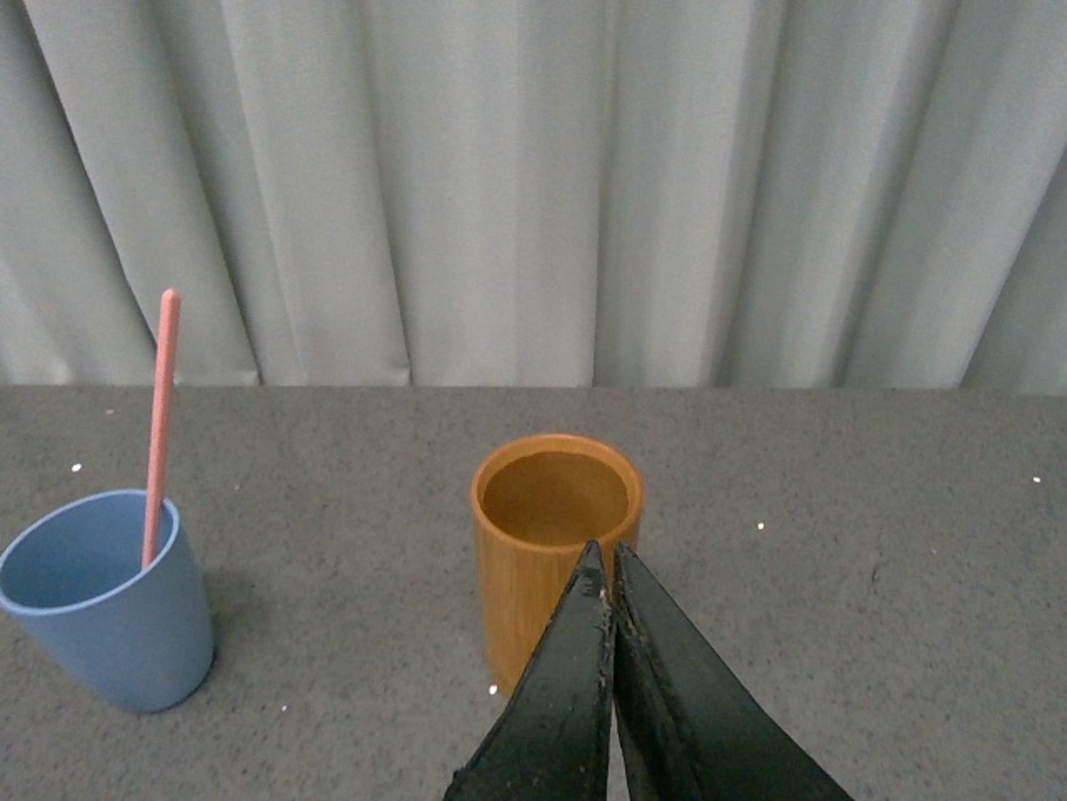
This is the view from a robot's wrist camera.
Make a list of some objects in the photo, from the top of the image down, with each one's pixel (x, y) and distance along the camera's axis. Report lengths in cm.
- gray curtain: [490, 192], 52.0 cm
- pink stick: [170, 301], 31.1 cm
- orange cup: [537, 499], 34.5 cm
- blue cup: [74, 579], 33.9 cm

